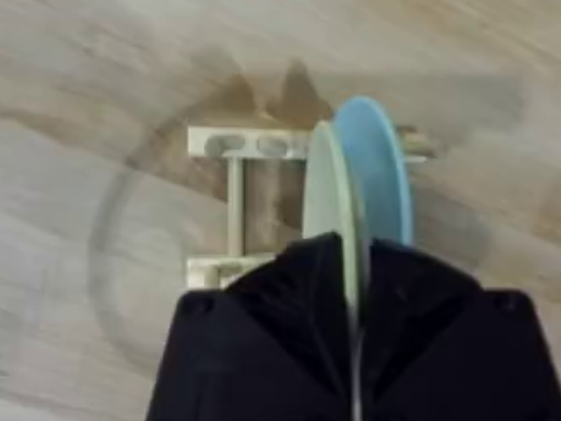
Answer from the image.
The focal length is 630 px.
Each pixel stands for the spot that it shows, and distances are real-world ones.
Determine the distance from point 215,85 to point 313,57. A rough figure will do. Estimated: 5 cm.
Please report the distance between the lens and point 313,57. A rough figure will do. That's 34 cm.
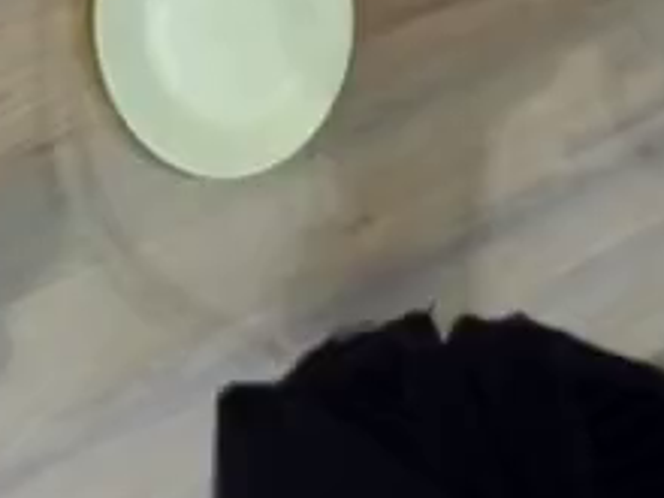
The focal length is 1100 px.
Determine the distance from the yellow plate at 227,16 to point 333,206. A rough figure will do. Estimated: 9 cm.
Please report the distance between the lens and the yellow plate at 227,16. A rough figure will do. That's 41 cm.
